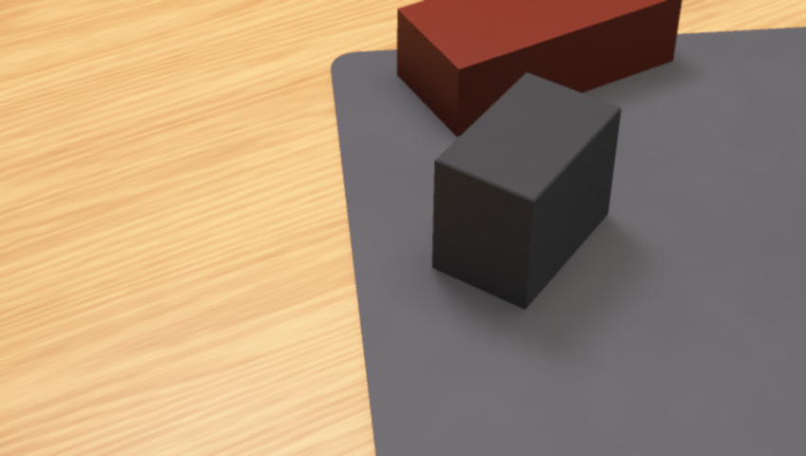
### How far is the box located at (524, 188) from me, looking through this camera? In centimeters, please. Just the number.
61.6

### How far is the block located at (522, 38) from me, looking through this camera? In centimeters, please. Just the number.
73.6

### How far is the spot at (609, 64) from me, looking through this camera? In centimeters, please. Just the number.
76.8

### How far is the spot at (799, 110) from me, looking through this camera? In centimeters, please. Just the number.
76.1

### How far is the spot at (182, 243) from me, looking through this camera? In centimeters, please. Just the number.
68.6

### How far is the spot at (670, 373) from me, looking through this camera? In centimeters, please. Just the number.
62.4

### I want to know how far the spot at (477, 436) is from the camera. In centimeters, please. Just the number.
59.8

